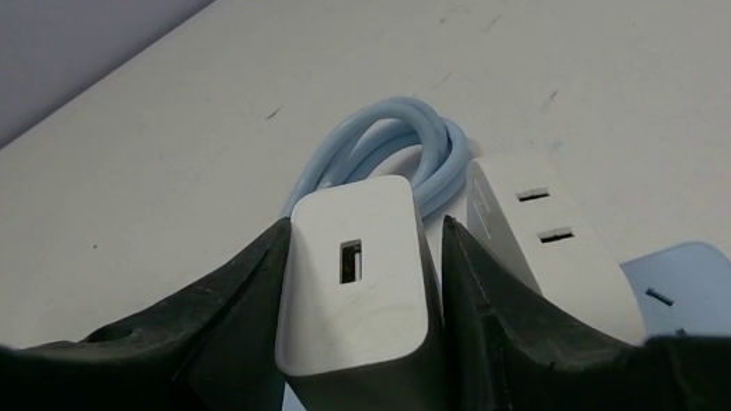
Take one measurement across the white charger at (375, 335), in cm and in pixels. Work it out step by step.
True span ≈ 3.4 cm
Edges: (276, 350), (440, 326)
Span in the image = √((440 − 276)² + (350 − 326)²) = 166 px
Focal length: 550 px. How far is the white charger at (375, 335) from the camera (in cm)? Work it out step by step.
Distance = focal length × true span ÷ span in the image = 550 × 3.4 ÷ 166 = 11.3 cm
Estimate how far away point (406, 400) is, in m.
0.117
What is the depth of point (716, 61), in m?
0.263
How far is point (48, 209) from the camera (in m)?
0.420
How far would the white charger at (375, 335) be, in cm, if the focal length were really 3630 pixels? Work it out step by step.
Distance = focal length × true span ÷ span in the image = 3630 × 3.4 ÷ 166 = 74.3 cm
